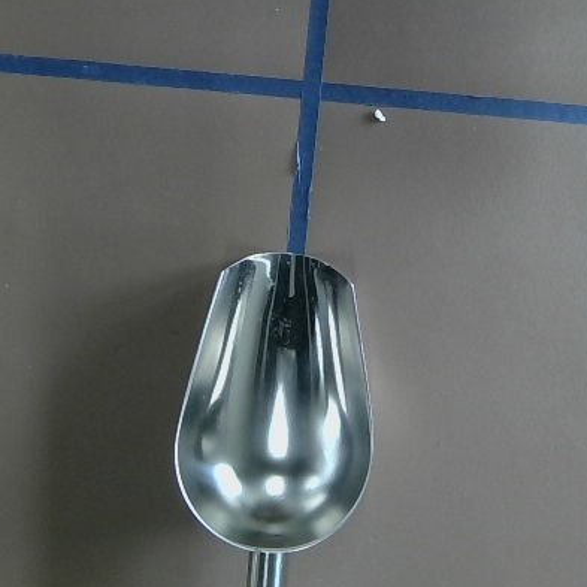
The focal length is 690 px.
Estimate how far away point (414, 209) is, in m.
0.376
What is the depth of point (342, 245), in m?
0.377
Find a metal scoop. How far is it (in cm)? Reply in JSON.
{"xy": [272, 442], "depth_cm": 35.3}
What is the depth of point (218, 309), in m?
0.360
